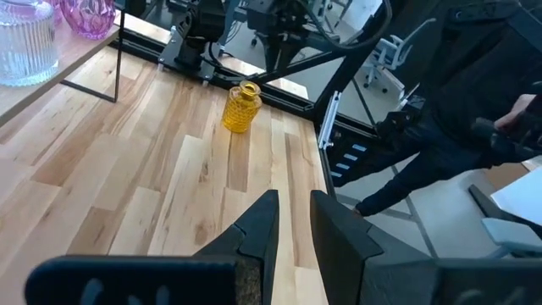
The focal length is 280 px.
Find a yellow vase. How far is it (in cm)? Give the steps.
Location: (243, 104)
Endpoints: (235, 131), (249, 82)
Span in pixels = √((249 - 235)² + (131 - 82)²) = 51 px
Real span ≈ 10.8 cm
Distance from the camera = focal length × real span / span in pixels = 280 × 10.8 / 51 = 59.3 cm
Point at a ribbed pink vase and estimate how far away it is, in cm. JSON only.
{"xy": [89, 13], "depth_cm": 34.6}
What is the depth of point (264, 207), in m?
0.087
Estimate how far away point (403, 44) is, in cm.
349.2
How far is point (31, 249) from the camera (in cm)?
30.9
